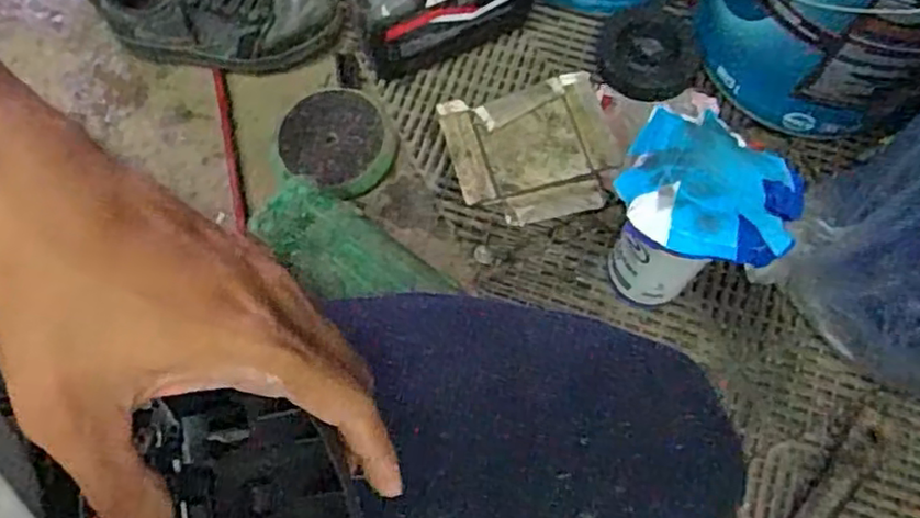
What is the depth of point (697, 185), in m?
0.57
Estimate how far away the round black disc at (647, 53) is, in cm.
87.0
